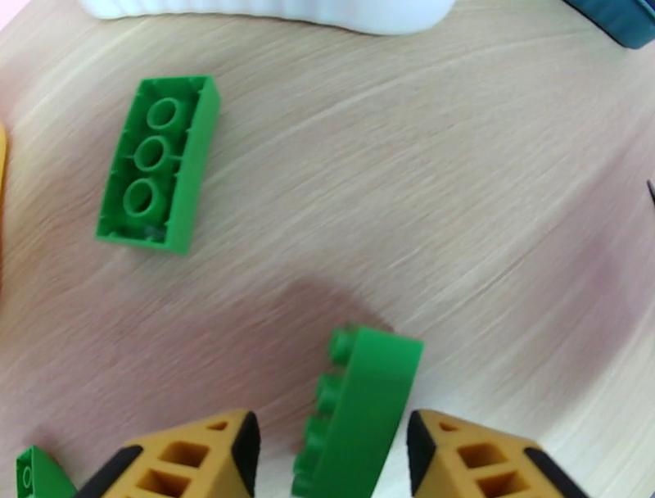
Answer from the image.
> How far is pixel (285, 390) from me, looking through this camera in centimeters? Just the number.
11.6
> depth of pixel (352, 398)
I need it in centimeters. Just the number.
8.8
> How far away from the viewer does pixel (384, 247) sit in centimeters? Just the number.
12.4
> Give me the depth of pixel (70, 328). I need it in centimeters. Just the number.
11.3
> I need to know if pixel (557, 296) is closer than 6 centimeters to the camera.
Nope.
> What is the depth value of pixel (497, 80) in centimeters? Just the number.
13.8
